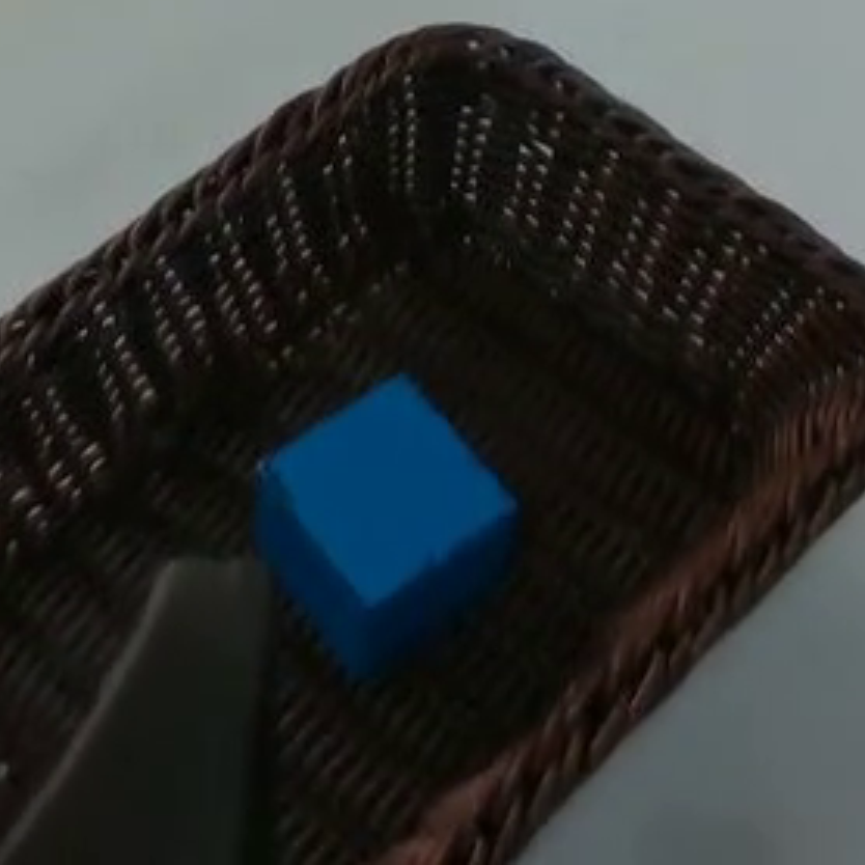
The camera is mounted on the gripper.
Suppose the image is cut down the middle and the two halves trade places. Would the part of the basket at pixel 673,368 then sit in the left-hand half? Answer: Yes.
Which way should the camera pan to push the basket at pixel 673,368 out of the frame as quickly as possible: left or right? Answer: Left.
